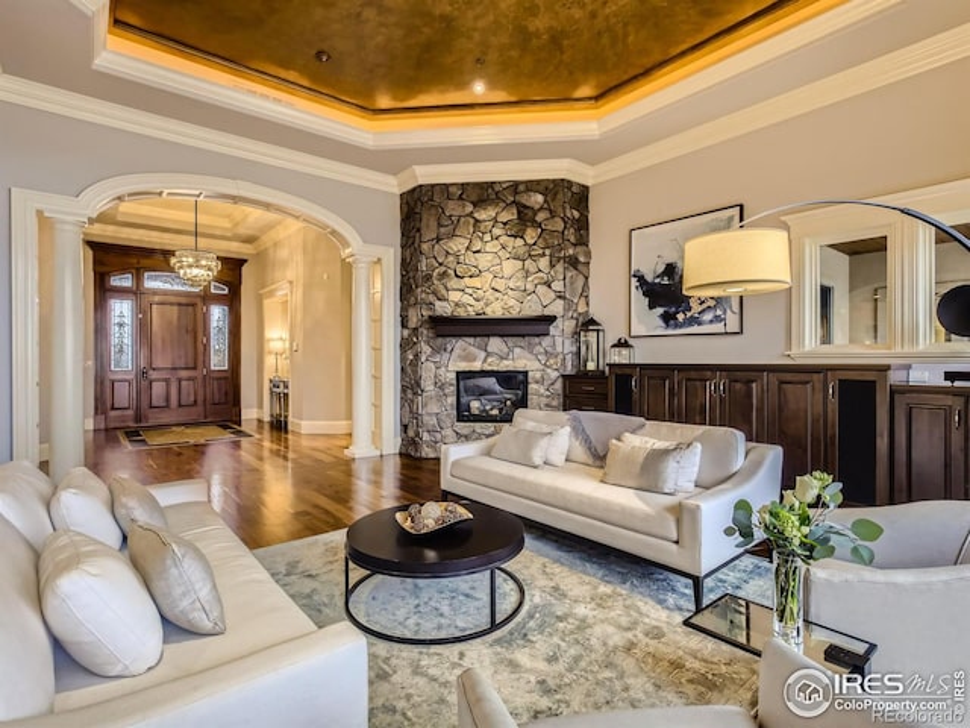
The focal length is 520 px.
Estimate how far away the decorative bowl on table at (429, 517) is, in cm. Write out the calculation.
Edge pixels: (397, 524), (468, 509)
Actual span ≈ 36.4 cm
Apparent span = √((468 - 397)² + (524 - 509)²) = 73 px
Depth = focal length × actual span / apparent span = 520 × 36.4 / 73 = 259.3 cm
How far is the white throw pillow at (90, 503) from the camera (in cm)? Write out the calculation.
Edge pixels: (71, 469), (119, 549)
Actual span ≈ 34.9 cm
Apparent span = √((119 - 71)² + (549 - 469)²) = 93 px
Depth = focal length × actual span / apparent span = 520 × 34.9 / 93 = 195.1 cm
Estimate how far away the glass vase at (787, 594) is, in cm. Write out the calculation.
Edge pixels: (789, 554), (789, 646)
Actual span ≈ 28.2 cm
Apparent span = 646 - 554 = 92 px
Depth = focal length × actual span / apparent span = 520 × 28.2 / 92 = 159.4 cm
